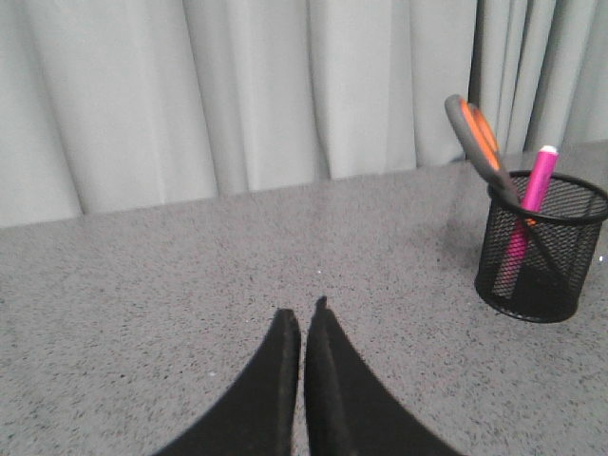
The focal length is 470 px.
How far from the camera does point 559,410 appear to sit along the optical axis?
305mm

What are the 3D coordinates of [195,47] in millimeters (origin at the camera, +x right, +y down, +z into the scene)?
(-123, -182, 529)

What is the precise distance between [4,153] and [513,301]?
51.3 centimetres

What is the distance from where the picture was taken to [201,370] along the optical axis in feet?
1.12

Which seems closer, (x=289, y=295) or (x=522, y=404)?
(x=522, y=404)

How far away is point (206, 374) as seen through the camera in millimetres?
336

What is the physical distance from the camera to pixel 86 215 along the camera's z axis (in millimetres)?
556

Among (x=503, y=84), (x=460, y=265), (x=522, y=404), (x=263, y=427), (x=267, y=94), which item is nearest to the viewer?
(x=263, y=427)

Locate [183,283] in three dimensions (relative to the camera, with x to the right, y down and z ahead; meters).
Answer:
(-0.111, 0.069, 0.433)

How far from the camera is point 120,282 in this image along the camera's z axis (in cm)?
43.7

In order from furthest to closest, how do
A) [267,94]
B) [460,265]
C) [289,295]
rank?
[267,94]
[460,265]
[289,295]

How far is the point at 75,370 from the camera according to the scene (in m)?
0.34

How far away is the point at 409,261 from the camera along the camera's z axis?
0.46 meters

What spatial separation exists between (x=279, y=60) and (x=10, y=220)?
1.163 feet

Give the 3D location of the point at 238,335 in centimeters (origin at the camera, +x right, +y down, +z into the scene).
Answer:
(-5.2, 10.0, 37.2)

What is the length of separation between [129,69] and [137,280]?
22.7cm

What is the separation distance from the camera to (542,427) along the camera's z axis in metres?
0.29

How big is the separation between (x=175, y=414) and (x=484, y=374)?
21.2cm

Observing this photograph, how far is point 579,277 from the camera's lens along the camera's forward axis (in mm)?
364

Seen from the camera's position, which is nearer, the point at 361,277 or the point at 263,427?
the point at 263,427

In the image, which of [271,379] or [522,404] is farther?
[522,404]

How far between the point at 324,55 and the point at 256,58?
0.10 meters

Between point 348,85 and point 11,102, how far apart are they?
0.37 m
